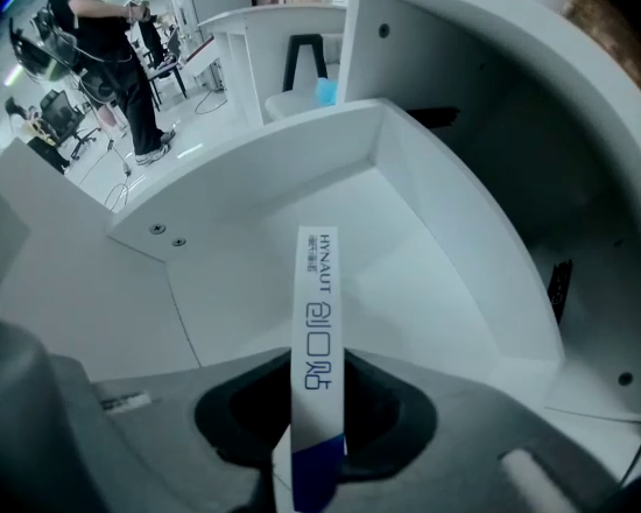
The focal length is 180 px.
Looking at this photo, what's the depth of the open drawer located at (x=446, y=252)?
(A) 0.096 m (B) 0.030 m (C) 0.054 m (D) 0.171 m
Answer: D
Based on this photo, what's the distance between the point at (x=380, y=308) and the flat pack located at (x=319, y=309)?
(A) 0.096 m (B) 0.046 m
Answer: A
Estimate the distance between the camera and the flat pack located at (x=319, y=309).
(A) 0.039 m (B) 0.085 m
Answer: B
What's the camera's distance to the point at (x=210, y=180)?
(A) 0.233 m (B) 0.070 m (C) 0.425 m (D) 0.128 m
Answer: D
